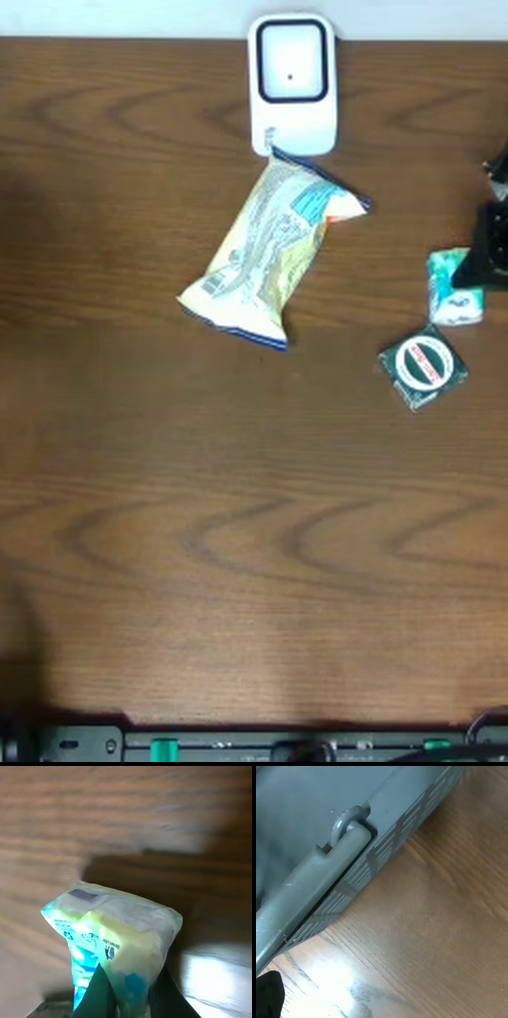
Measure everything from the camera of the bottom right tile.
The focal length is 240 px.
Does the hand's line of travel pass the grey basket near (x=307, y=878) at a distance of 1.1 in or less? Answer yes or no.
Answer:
no
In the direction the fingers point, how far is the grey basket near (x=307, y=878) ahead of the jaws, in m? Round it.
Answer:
Approx. 0.06 m.
